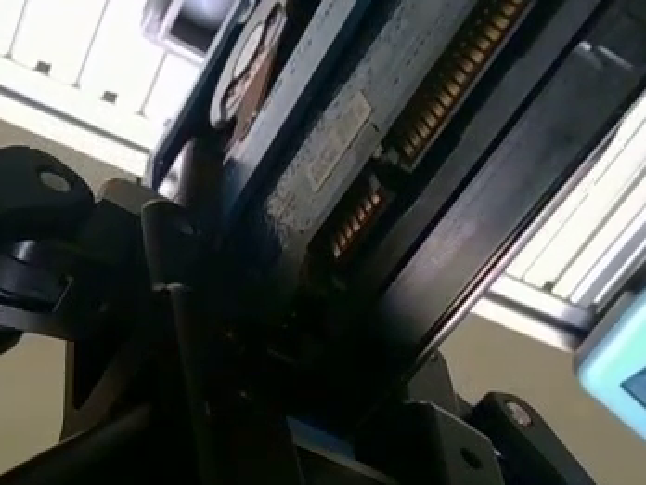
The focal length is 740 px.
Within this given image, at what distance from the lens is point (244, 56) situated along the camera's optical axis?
16.8 centimetres

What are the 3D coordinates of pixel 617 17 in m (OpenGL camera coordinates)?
(0.035, 0.027, -0.094)

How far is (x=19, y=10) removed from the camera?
15.18 inches

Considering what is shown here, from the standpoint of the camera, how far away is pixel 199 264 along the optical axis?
11.5 centimetres

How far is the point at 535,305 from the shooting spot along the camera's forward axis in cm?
52.0

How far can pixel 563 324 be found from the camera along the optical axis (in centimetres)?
53.4

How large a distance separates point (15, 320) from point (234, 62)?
93 mm

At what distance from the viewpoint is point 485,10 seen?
10.0 cm

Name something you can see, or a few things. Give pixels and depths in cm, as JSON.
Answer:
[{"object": "disk", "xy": [387, 86], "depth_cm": 11.2}]

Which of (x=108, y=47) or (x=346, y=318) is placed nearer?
(x=346, y=318)

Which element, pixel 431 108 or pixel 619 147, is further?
pixel 619 147

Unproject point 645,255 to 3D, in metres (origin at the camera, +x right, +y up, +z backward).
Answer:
(0.211, -0.009, -0.513)

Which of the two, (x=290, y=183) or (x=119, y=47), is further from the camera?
(x=119, y=47)

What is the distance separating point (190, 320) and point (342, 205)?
3.2 centimetres

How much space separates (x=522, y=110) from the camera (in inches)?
3.88

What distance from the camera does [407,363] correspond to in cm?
11.0
